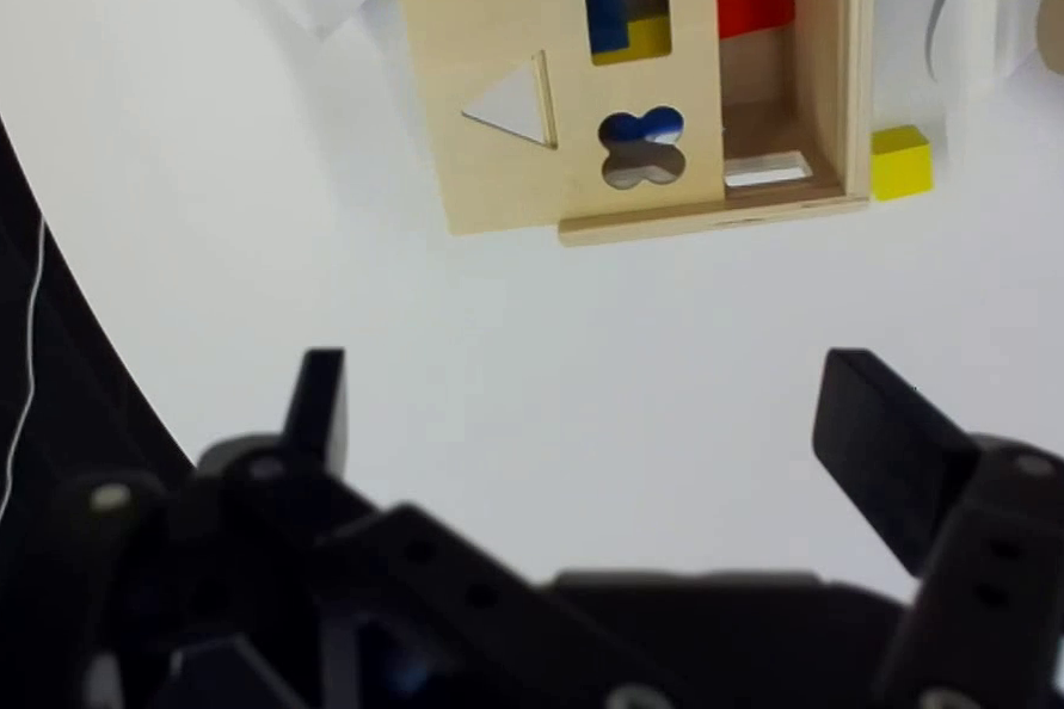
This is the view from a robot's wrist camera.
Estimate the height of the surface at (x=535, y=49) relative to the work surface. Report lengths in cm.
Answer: Its height is 12.2 cm.
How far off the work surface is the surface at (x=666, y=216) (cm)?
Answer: It's 12.6 cm up.
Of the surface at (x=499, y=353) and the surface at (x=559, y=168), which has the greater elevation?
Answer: The surface at (x=559, y=168) is higher.
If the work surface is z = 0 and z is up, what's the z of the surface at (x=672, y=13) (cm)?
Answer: Its height is 12.4 cm.
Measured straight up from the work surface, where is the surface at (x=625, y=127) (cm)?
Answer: Its height is 10.8 cm.
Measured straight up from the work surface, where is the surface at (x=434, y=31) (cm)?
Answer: It's 12.2 cm up.
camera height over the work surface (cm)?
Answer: The camera is at 51.9 cm.
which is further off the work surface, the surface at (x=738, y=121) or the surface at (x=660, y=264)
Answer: The surface at (x=738, y=121) is higher.
